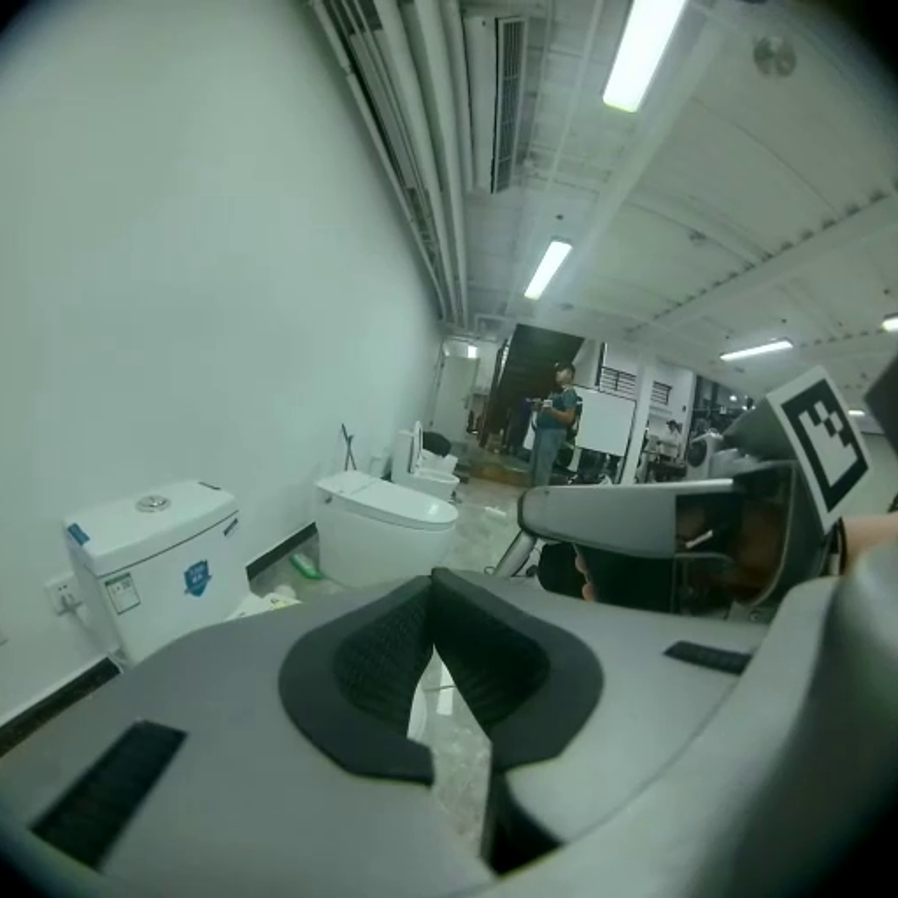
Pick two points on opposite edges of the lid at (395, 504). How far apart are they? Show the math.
Real span ≈ 64.8 cm
Opposite edges: (322, 480), (452, 523)
Span in the image = sqrt((452 - 322)^2 + (523 - 480)^2) = 137 px
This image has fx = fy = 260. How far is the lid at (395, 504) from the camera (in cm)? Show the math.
Depth = focal length * real span / span in the image = 260 * 64.8 / 137 = 123.0 cm
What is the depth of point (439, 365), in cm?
420.4
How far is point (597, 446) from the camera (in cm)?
370.1
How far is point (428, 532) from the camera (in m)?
1.113
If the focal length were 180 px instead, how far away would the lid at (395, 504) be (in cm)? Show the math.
Depth = focal length * real span / span in the image = 180 * 64.8 / 137 = 85.1 cm
